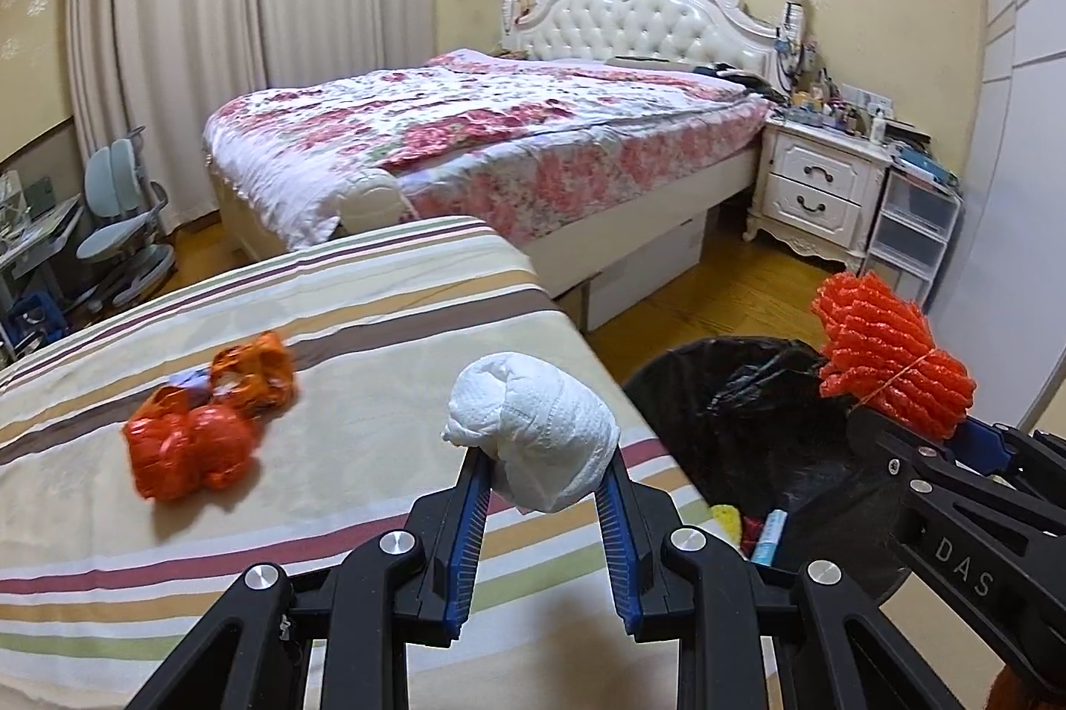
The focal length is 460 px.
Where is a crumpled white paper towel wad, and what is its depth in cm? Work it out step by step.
Location: (534, 429)
Opposite edges: (493, 472), (573, 376)
Apparent span = √((573 − 493)² + (472 − 376)²) = 125 px
Actual span ≈ 3.1 cm
Depth = focal length × actual span / apparent span = 460 × 3.1 / 125 = 11.4 cm
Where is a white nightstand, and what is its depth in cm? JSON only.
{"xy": [818, 187], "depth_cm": 145.4}
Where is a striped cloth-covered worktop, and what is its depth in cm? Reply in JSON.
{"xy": [356, 318], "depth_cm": 30.2}
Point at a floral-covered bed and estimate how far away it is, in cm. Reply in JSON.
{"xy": [490, 139], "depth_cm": 74.5}
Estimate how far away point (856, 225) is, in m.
1.42
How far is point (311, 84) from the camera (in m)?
2.25
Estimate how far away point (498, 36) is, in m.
2.63
